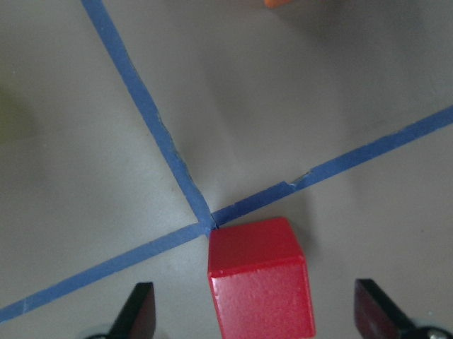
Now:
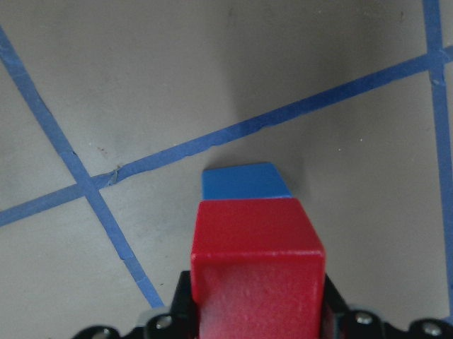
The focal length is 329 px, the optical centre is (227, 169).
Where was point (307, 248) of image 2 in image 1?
moved
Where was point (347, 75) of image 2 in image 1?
out of view
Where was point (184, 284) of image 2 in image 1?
on the gripper
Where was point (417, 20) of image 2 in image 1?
out of view
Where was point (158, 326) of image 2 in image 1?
on the gripper
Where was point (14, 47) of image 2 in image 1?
out of view
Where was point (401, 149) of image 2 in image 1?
out of view
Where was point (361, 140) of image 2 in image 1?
out of view
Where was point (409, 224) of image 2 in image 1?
out of view
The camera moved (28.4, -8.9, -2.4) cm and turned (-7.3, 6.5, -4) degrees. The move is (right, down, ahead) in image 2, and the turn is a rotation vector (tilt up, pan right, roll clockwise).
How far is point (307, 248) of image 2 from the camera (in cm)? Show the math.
In image 1: it moved, so can't triangulate
Depth by eye ≈ 12.0 cm
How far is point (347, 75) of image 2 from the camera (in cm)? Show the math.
In image 1: out of view, so can't triangulate
Depth by eye ≈ 20.3 cm
